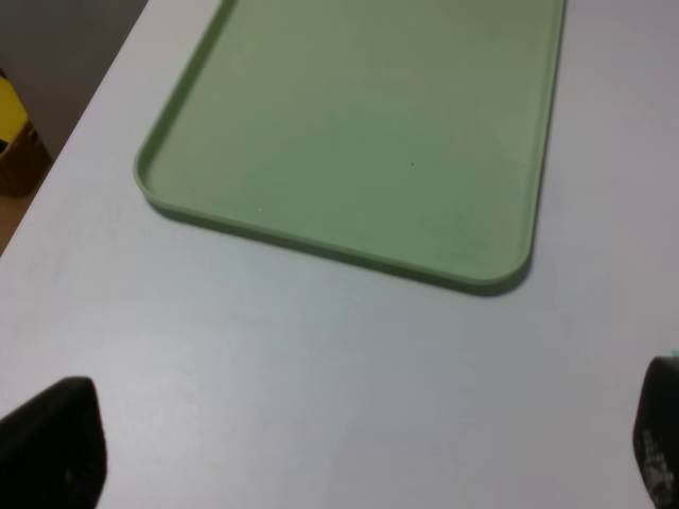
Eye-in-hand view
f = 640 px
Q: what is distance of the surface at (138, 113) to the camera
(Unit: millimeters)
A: about 477 mm
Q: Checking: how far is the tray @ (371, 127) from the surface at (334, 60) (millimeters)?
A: about 73 mm
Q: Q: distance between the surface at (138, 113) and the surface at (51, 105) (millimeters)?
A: about 574 mm
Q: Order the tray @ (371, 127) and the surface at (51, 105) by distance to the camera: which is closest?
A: the tray @ (371, 127)
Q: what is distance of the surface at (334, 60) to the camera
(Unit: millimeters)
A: about 503 mm
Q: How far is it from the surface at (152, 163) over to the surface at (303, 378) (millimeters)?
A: about 189 mm
